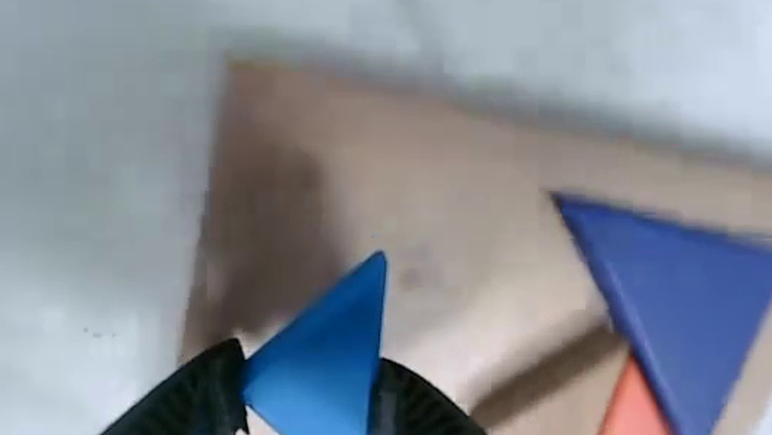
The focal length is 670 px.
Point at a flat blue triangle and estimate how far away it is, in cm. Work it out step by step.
Location: (323, 383)
Edges: (244, 367), (376, 380)
Span in pixels = sqrt((376 - 244)^2 + (380 - 367)^2) = 133 px
Actual span: about 2.3 cm
Distance from the camera = focal length * actual span / span in pixels = 670 * 2.3 / 133 = 11.6 cm
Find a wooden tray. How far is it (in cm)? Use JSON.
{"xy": [289, 203], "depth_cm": 11.9}
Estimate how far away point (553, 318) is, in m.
0.136
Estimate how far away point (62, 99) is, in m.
0.108
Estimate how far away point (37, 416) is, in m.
0.129
